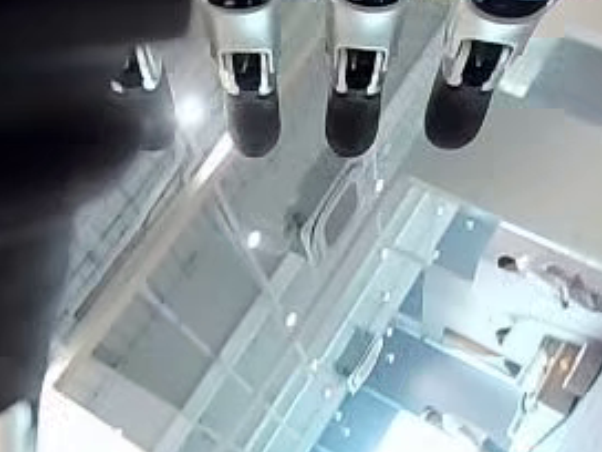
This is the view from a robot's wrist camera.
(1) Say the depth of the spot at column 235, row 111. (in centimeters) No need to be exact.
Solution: 17 centimeters
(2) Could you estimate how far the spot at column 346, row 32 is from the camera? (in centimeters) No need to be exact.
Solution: 15 centimeters
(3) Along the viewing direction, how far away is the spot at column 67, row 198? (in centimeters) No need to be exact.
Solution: 6 centimeters
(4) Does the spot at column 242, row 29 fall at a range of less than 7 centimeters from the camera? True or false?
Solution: false
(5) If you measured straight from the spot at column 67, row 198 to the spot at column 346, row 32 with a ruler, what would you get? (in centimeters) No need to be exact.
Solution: 11 centimeters
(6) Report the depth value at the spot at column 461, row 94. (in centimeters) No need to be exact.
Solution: 17 centimeters
